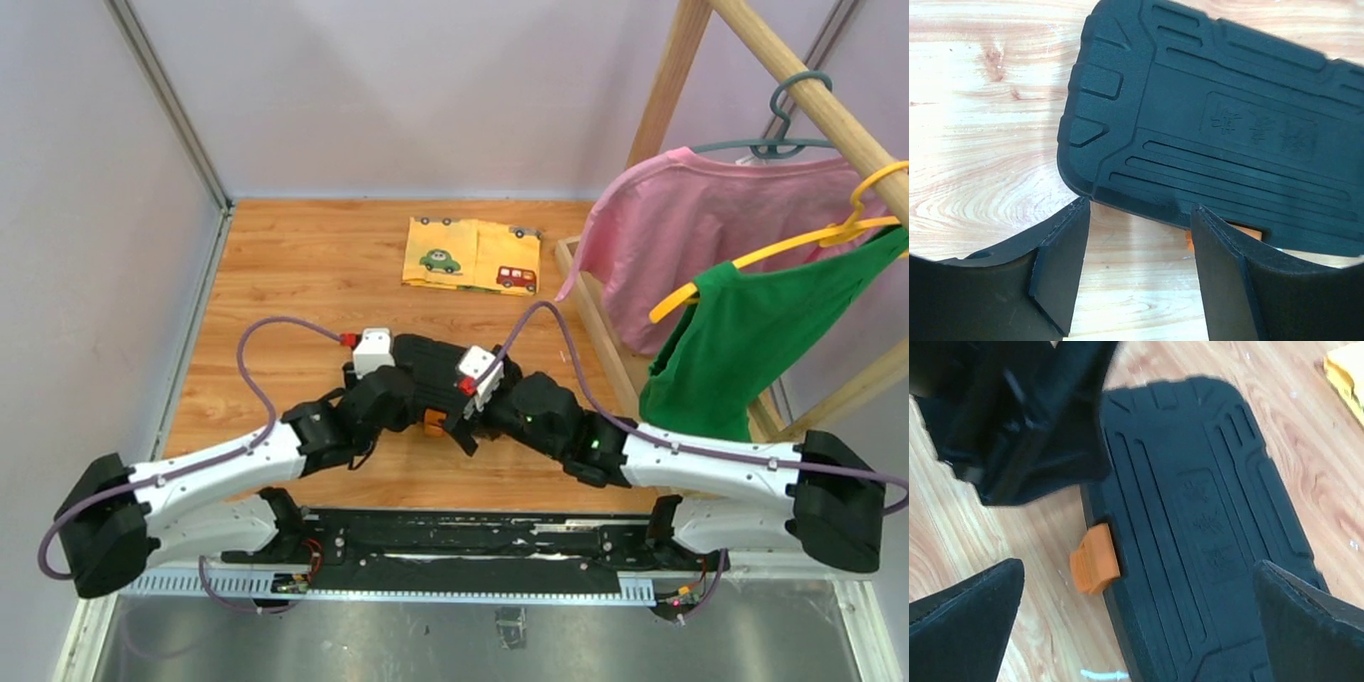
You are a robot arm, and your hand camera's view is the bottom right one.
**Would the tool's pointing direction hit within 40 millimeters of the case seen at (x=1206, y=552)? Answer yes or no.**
no

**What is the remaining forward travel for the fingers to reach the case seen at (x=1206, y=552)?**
approximately 6.4 centimeters

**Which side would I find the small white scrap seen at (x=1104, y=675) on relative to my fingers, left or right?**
left

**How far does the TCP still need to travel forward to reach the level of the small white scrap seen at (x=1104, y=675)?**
approximately 1.2 centimeters

